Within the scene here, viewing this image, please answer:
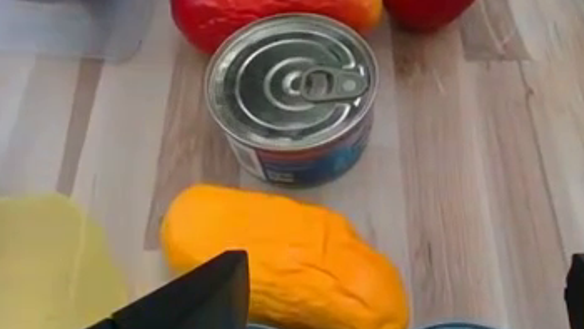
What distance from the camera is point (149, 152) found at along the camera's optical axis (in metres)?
0.312

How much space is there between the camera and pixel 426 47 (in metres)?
0.330

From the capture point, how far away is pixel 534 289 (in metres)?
0.246

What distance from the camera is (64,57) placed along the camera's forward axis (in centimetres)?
35.6

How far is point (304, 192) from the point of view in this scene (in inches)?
11.29

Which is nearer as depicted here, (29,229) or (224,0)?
(29,229)

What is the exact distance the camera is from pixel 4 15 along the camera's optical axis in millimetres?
381

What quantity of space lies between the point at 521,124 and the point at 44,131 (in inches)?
10.66

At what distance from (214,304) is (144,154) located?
0.773 feet

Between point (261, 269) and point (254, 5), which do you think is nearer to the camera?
point (261, 269)

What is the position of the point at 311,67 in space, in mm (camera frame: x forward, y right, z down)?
(282, 11, -50)

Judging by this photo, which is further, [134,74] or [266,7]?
[134,74]

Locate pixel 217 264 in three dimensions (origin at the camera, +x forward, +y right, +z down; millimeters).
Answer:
(98, -13, 18)

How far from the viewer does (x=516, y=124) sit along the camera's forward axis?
295 millimetres

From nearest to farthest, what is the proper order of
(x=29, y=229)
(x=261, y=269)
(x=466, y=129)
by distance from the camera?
(x=261, y=269), (x=29, y=229), (x=466, y=129)

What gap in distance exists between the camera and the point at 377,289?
22.1cm

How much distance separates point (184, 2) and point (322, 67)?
0.091 m

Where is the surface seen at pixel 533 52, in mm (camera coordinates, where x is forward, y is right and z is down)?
(319, 147, -69)

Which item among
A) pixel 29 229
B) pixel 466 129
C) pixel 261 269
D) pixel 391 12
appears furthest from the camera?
pixel 391 12

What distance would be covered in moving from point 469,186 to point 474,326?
0.086m

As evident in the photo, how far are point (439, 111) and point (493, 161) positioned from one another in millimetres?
43

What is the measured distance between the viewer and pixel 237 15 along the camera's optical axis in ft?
1.006

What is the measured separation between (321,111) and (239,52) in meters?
0.057
